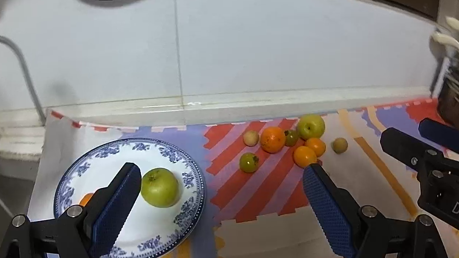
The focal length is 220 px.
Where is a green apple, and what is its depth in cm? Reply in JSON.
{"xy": [160, 188], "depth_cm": 23.8}
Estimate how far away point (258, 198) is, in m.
0.273
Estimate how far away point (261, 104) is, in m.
0.397
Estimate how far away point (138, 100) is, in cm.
37.4
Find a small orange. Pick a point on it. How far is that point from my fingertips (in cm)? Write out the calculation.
Where the fingertips would meet: pixel (221, 163), depth: about 13.1 cm
Small orange: pixel (272, 137), depth: about 33.1 cm
Forward = object depth - fingertip depth = 33.1 - 13.1 = 20.0 cm
Right of the fingertips: about 7.6 cm
Down from the fingertips: about 1.4 cm
Total distance = sqrt(forward^2 + right^2 + down^2) = sqrt(20.0^2 + 7.6^2 + 1.4^2) = 21.4 cm
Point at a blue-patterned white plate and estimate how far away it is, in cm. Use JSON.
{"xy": [152, 231], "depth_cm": 22.3}
